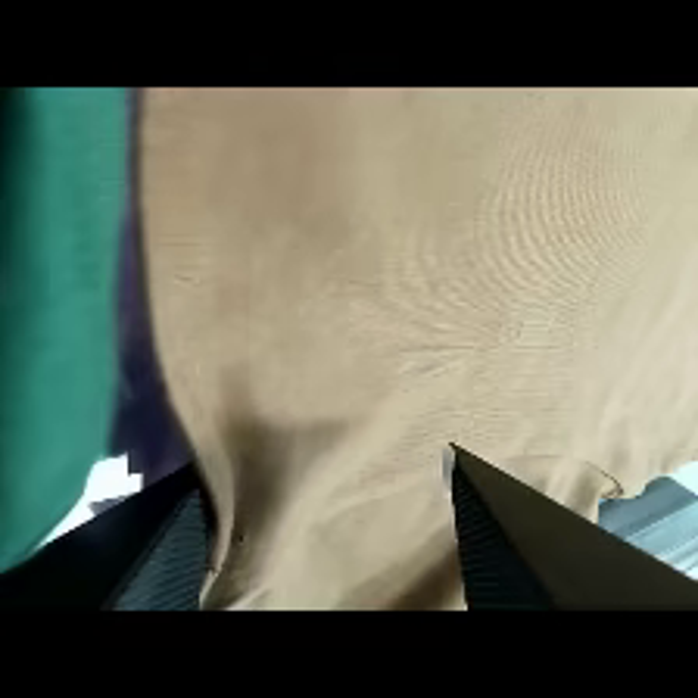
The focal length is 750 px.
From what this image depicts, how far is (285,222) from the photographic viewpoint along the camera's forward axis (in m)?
0.154

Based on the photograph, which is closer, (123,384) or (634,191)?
(123,384)

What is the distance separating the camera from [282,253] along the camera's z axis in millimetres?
157

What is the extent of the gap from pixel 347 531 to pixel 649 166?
5.57 inches

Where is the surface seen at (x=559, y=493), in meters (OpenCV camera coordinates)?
(0.097, 0.055, 0.309)

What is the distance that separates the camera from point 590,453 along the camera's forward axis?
0.307 meters

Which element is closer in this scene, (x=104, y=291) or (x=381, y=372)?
(x=104, y=291)

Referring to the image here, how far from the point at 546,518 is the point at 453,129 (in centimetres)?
10.2

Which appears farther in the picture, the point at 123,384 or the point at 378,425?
the point at 378,425

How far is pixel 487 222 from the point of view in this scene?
0.627ft

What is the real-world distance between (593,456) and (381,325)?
0.164m

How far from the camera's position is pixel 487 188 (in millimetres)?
184

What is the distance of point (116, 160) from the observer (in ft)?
0.419

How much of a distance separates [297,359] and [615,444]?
0.194 meters

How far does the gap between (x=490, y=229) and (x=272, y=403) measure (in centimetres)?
7.2

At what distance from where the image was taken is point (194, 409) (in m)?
0.166

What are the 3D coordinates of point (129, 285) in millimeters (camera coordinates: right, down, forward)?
(-37, -14, 141)

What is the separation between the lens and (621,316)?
0.855 ft

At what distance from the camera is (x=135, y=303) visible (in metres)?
0.143

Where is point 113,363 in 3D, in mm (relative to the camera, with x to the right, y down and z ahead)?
(-42, 0, 147)

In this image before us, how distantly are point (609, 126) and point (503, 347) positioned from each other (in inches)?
2.68
